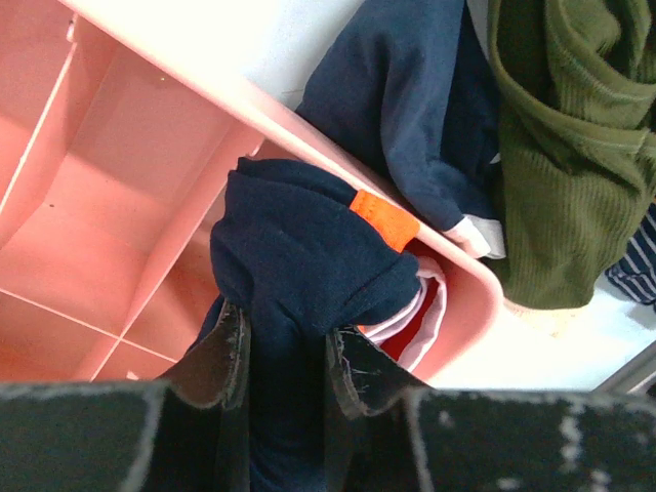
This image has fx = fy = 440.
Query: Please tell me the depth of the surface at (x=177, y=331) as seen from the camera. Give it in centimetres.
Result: Somewhere near 21.9 cm.
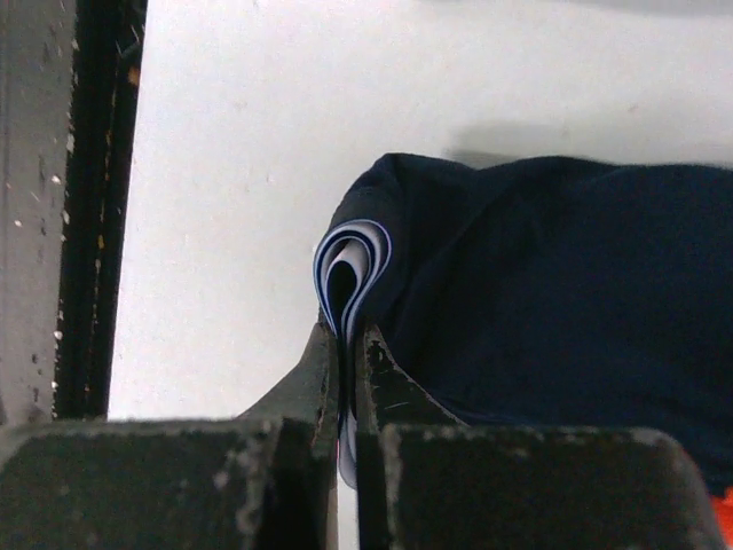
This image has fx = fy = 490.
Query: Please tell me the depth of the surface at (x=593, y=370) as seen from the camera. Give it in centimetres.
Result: Somewhere near 16.0 cm.
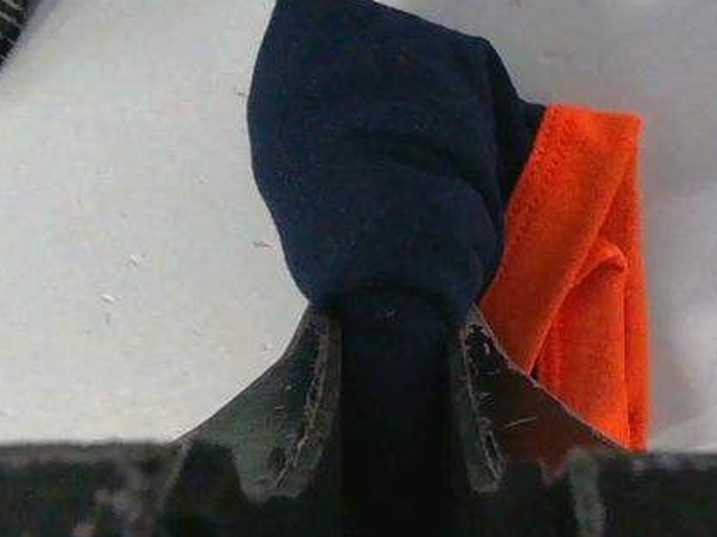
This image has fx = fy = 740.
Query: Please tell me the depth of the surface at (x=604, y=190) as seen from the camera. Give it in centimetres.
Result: Somewhere near 14.5 cm.
